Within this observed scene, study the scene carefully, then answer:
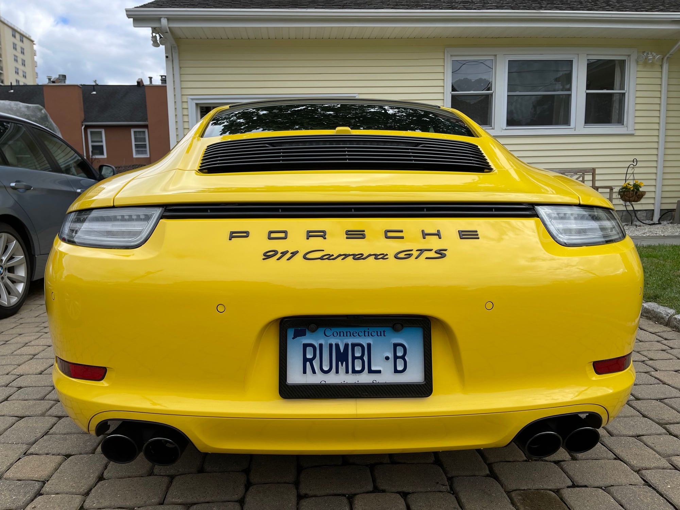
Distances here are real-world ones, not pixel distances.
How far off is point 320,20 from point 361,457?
7881mm

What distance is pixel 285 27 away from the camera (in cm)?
833

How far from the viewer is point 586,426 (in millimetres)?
1540

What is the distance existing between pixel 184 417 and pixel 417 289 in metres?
0.75

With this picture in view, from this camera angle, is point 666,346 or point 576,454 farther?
point 666,346

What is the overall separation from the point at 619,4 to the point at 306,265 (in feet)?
35.8

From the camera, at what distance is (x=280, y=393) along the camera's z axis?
4.76ft

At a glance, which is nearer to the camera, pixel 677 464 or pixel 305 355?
pixel 305 355

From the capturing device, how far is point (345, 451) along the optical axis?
1.48 meters

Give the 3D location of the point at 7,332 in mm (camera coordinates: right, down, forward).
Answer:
(-2510, 582, 3811)

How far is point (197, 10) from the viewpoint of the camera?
803cm

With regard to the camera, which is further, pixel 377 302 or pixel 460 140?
pixel 460 140

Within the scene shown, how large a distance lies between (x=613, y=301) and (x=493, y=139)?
1.01m

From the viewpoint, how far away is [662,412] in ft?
7.94

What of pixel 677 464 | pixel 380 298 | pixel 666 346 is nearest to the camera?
pixel 380 298

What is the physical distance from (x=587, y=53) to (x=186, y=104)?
7.45m

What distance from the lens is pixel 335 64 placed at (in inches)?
356

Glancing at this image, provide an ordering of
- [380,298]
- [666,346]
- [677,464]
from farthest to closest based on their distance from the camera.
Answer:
[666,346], [677,464], [380,298]

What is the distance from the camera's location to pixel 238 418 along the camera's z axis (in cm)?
142

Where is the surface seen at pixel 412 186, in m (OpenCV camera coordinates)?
(0.22, -0.21, 1.57)

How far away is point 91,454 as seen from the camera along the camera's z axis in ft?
6.78

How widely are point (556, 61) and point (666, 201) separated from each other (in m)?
3.61

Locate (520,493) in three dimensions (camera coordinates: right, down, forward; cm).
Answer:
(63, 84, 178)
